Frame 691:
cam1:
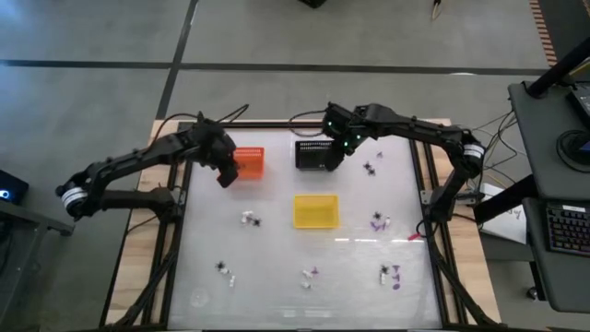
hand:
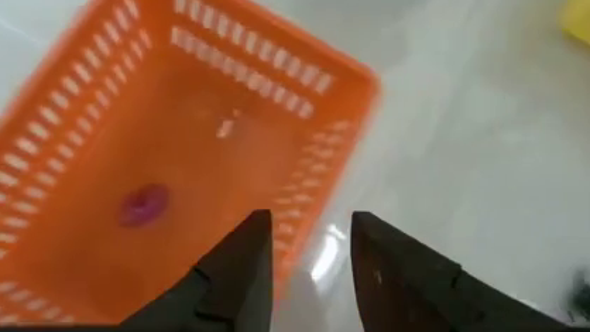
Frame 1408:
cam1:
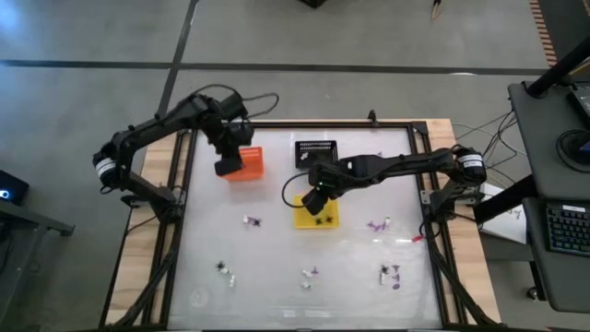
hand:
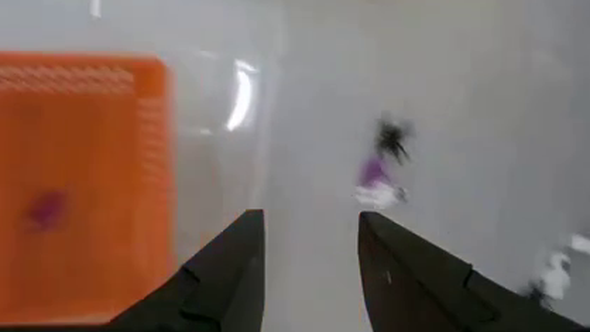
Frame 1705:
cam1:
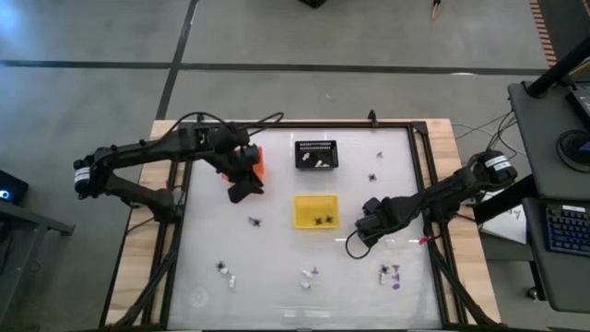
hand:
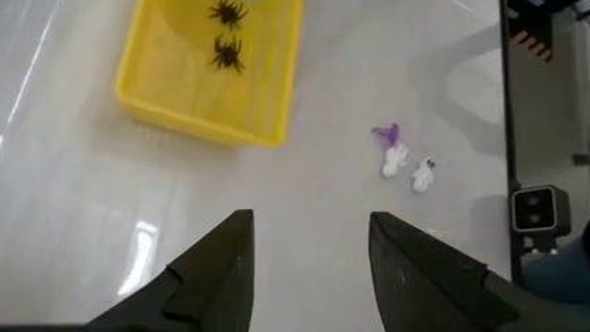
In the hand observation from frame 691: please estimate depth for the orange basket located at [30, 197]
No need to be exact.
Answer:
17 centimetres
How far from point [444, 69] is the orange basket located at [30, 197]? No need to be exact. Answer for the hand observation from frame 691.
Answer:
21 centimetres
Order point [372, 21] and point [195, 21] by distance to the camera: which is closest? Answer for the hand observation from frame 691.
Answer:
Point [195, 21]
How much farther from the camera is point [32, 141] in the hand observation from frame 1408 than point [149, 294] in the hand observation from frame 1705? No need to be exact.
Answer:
18 centimetres
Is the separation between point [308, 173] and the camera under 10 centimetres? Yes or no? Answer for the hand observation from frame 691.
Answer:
No
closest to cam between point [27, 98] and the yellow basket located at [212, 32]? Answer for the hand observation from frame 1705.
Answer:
Point [27, 98]
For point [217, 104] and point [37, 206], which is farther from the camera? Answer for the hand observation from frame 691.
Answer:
Point [217, 104]
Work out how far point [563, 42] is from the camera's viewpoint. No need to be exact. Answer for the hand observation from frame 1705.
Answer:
242 centimetres
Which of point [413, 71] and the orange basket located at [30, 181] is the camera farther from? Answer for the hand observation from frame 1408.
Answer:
Point [413, 71]
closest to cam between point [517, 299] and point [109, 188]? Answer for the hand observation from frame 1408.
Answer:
Point [517, 299]
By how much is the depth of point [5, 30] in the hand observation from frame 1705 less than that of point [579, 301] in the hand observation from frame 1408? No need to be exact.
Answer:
11 centimetres
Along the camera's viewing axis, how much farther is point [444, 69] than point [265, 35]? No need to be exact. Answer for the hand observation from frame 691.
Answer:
7 centimetres
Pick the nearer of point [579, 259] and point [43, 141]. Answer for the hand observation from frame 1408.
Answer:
Point [43, 141]
